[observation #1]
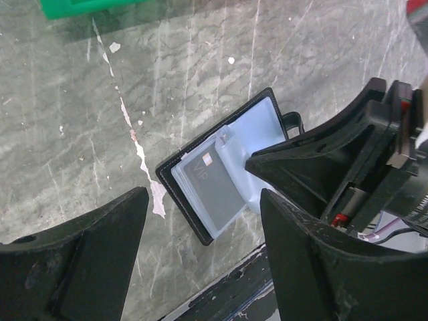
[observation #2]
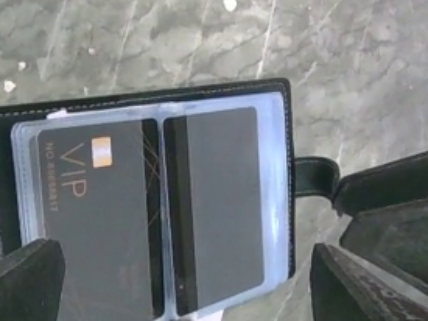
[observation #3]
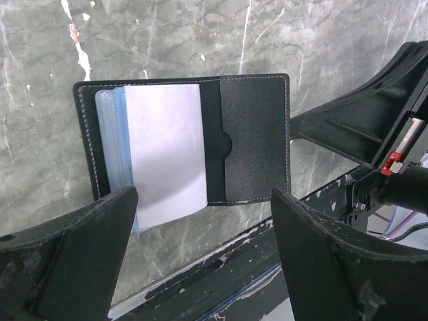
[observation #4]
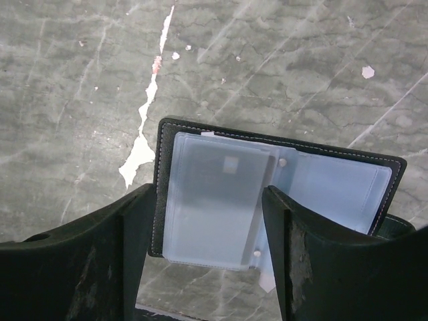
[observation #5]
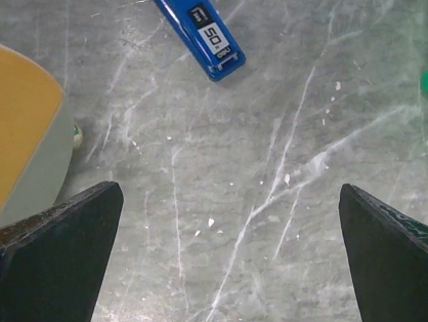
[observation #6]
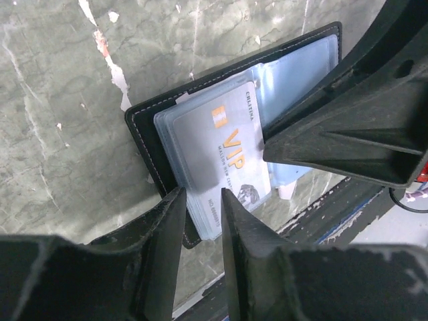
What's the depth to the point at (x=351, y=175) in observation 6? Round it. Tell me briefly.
Close to 15 centimetres.
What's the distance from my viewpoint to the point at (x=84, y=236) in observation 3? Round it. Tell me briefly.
Roughly 9 centimetres.
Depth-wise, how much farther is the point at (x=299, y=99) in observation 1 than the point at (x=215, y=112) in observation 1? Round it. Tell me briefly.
Roughly 6 centimetres farther from the camera.
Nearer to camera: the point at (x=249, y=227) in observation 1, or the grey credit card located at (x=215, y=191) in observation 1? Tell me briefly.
the grey credit card located at (x=215, y=191) in observation 1
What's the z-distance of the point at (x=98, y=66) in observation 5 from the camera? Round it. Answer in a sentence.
I'd estimate 32 centimetres.
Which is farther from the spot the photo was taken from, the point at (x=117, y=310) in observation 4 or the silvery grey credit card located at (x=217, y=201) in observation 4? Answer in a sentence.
The silvery grey credit card located at (x=217, y=201) in observation 4 is more distant.
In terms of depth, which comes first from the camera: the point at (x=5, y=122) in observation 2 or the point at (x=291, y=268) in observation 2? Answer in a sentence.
It looks like the point at (x=5, y=122) in observation 2 is nearer.
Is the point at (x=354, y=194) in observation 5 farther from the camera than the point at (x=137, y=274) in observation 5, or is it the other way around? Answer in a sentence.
My answer is the point at (x=137, y=274) in observation 5.
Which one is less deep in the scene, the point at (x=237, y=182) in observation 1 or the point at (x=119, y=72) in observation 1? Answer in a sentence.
The point at (x=119, y=72) in observation 1 is in front.
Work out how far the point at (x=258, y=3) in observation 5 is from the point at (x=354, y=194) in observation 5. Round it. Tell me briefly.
About 22 centimetres apart.
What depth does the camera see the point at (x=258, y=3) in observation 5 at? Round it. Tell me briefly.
Roughly 31 centimetres.
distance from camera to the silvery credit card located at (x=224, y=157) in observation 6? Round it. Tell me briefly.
Roughly 16 centimetres.
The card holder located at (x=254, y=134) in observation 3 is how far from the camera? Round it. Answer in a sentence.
Its depth is about 21 centimetres.
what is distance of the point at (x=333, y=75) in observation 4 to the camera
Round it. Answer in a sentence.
The camera is 15 centimetres from the point at (x=333, y=75) in observation 4.
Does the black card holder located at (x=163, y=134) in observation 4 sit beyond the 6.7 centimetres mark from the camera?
Yep
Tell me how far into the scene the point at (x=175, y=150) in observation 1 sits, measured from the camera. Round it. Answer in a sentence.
Its depth is about 24 centimetres.
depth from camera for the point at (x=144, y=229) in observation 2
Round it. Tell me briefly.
Estimated at 25 centimetres.
